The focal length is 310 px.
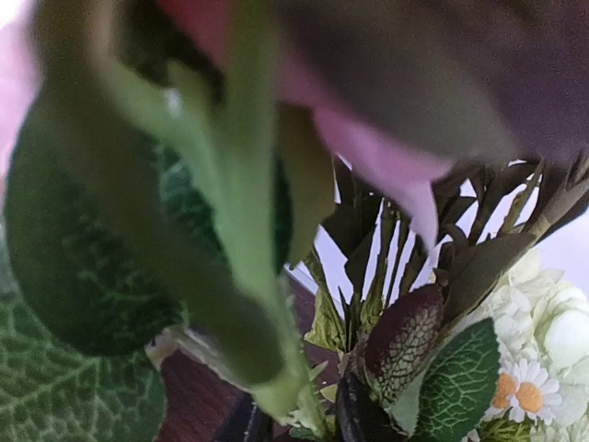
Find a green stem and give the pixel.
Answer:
(294, 366)

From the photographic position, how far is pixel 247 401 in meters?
0.07

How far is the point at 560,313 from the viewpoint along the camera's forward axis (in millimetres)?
83

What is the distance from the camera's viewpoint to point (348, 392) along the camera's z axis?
74mm

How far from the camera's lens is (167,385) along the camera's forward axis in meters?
0.31

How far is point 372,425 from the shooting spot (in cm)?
6.0

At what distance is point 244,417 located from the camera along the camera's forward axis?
2.61 inches

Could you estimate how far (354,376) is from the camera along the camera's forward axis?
8.0 centimetres

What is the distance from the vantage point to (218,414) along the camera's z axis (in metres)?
0.30
